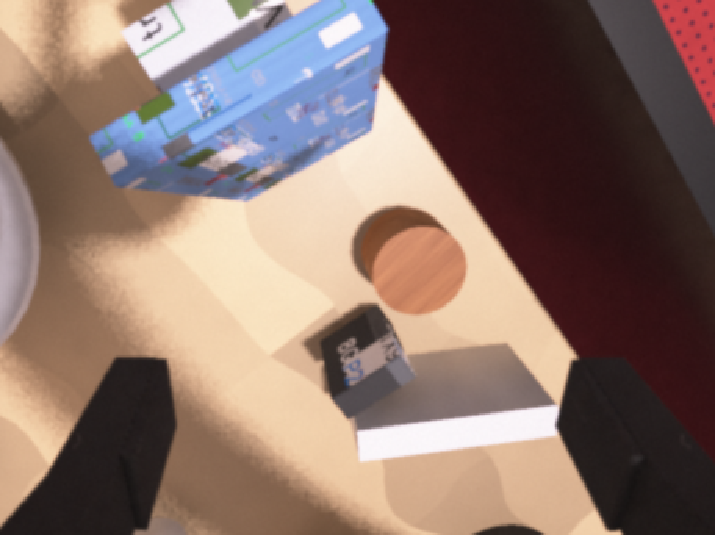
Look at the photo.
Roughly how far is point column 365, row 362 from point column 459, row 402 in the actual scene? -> about 60 mm
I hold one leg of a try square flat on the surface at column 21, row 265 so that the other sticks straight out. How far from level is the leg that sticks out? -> about 34°
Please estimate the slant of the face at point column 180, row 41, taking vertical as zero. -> about 90°
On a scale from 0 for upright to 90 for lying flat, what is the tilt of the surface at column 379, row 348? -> about 0°
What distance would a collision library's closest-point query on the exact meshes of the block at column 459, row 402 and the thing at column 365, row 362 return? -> about 5 mm
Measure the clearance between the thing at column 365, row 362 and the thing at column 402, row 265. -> about 13 mm
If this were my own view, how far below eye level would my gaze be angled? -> about 65°
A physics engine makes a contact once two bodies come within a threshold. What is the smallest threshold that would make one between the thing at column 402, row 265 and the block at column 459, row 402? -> about 48 mm
